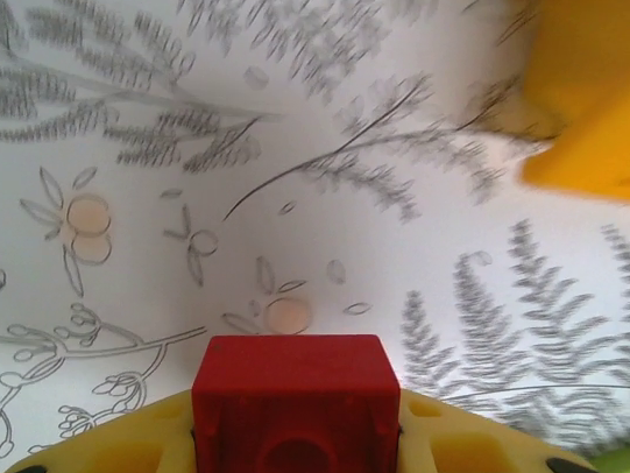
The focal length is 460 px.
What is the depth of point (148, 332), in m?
0.120
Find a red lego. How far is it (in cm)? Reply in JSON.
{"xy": [296, 411], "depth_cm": 7.3}
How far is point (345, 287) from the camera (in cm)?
12.6
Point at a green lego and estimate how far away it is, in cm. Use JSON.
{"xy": [627, 467], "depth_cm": 14.1}
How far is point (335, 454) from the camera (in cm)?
7.3
